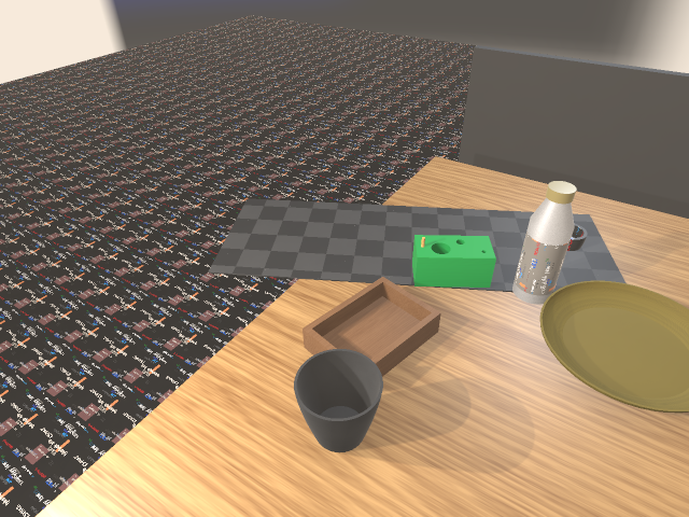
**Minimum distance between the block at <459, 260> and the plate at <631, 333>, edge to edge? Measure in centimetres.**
7.3 centimeters

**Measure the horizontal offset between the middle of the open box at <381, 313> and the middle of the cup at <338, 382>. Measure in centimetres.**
12.7 centimeters

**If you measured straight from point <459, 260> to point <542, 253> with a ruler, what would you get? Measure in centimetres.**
10.0 centimeters

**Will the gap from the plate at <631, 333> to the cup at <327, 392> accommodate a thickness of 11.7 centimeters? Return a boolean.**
true

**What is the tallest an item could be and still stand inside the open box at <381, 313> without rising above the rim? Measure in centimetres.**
2.4 centimeters

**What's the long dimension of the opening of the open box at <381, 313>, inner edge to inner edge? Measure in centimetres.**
11.8 centimeters

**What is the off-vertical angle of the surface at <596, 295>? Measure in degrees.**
62°

